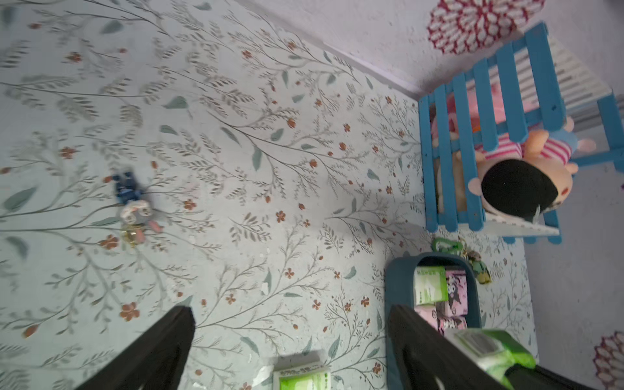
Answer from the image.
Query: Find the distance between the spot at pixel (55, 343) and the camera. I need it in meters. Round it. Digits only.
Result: 0.21
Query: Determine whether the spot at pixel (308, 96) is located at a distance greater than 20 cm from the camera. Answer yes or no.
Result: Yes.
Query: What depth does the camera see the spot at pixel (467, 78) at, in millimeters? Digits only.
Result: 441
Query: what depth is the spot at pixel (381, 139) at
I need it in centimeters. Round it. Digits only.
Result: 46
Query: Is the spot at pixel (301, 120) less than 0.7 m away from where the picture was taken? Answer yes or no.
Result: Yes.
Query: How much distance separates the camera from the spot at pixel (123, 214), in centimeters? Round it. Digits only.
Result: 24
